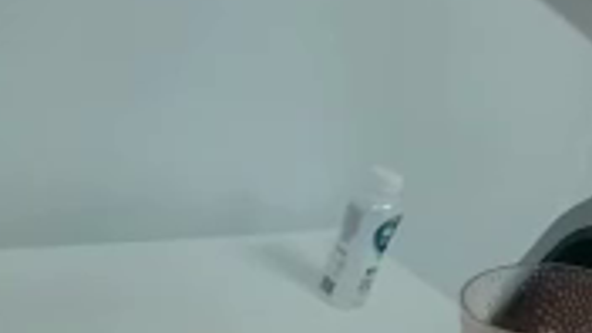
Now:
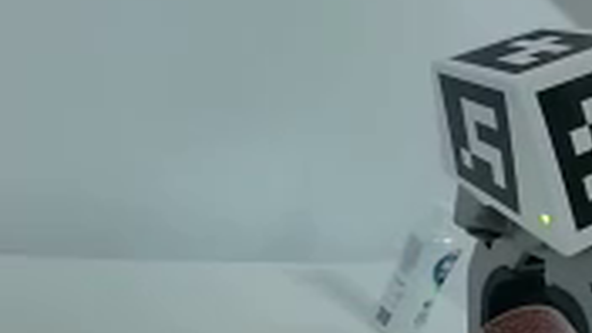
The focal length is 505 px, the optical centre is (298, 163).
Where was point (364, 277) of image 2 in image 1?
[310, 247]
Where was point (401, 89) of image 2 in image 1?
[345, 58]
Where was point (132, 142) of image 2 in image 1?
[68, 127]
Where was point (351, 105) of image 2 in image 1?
[293, 77]
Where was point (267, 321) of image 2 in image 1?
[213, 299]
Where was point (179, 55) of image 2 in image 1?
[111, 35]
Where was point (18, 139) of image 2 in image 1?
out of view
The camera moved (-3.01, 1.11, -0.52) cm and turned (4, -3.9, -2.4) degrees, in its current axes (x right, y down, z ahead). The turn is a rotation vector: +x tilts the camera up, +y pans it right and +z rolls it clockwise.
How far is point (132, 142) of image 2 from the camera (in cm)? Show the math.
Match in image 1: (68, 127)
Lens distortion: too large to triangulate
Depth by eye ≈ 56.4 cm
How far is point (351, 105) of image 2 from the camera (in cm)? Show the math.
Match in image 1: (293, 77)
Lens distortion: small
Corrected for the turn = (293, 77) rotated by (-4, 3.9, 2.4) degrees = (330, 113)
Parallax in x = 330 − 351 = -21 px
Pixels from centre = 330 − 298 = 32 px
Depth = (focal length × move right − pixels from centre × move ahead) ÷ parallax = (505 × (-3.01) − 32 × (-0.52)) ÷ (-21) = (-1520.05 − (-16.64)) ÷ (-21) = -1503.41 ÷ (-21) = 71.6 cm
